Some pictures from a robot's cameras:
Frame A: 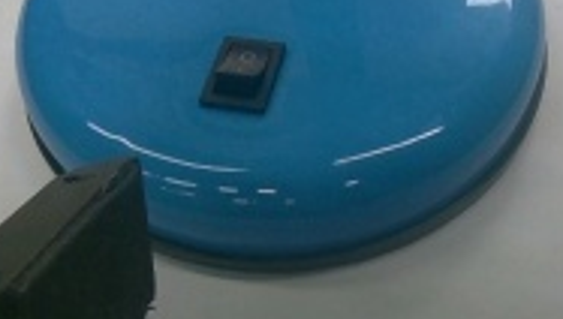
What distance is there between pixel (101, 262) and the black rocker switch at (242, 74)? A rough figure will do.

3 inches.

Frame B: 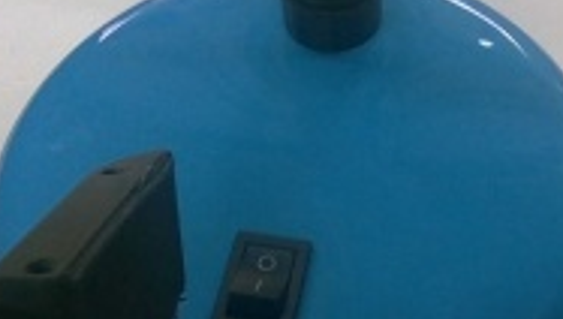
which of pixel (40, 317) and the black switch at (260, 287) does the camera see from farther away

The black switch at (260, 287).

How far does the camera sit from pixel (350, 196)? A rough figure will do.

5 inches.

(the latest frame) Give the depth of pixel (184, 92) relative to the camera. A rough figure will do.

6 inches.

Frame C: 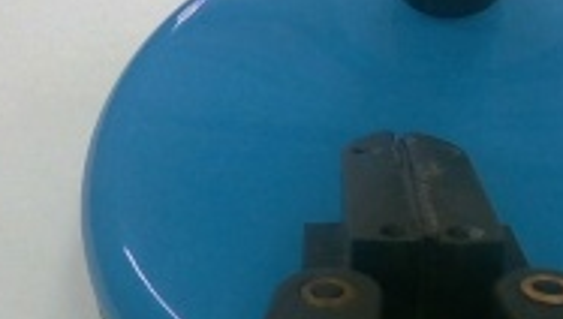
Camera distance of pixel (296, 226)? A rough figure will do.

5 inches.

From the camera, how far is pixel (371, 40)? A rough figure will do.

6 inches.

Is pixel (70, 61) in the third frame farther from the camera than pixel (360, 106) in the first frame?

Yes.

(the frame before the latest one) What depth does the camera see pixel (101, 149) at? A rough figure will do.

6 inches.

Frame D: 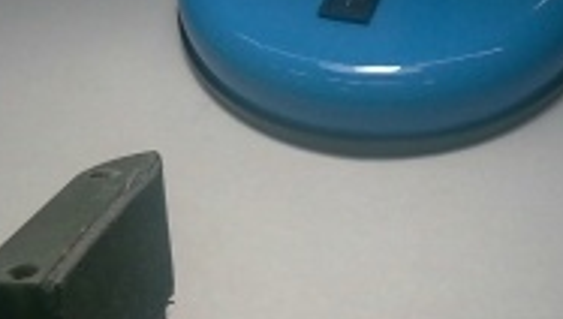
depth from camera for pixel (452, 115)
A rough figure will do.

7 inches.

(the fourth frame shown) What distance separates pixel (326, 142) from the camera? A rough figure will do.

8 inches.

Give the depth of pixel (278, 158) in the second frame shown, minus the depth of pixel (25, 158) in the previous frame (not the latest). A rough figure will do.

-1 inch.

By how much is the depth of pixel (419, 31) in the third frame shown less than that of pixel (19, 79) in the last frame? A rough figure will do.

3 inches.

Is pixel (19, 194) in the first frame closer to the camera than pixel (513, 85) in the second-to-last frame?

No.

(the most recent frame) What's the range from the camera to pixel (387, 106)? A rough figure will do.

7 inches.

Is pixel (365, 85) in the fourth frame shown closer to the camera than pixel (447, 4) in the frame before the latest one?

No.

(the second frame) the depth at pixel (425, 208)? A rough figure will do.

5 inches.

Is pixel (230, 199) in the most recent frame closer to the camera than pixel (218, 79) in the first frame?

No.

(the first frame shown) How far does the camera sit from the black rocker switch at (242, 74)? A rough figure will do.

6 inches.

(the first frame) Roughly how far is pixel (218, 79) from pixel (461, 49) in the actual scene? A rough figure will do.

2 inches.

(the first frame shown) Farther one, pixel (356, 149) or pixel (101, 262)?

Pixel (356, 149).

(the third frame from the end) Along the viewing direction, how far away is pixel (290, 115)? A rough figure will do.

6 inches.

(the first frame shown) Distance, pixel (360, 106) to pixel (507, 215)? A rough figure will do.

2 inches.

